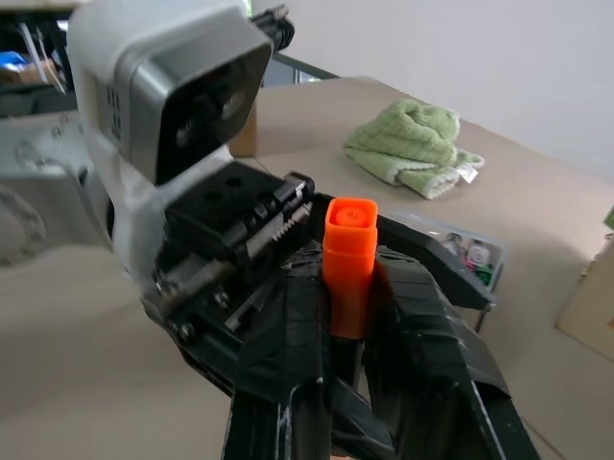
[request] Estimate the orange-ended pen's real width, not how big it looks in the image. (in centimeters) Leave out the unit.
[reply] 1.0
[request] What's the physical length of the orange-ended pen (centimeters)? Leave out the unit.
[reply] 3.0
